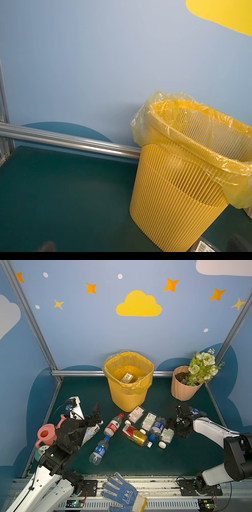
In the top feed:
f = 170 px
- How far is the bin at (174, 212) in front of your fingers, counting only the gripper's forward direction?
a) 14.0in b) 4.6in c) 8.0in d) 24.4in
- c
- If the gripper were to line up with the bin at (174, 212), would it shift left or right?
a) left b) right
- b
